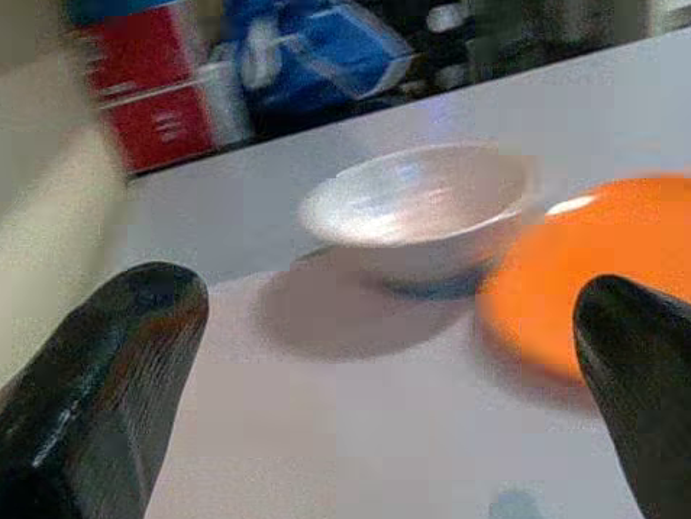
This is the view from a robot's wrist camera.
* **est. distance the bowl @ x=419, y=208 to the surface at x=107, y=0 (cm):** 61.8
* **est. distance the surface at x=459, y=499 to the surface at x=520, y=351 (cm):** 8.9
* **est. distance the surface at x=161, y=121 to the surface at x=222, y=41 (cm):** 16.2
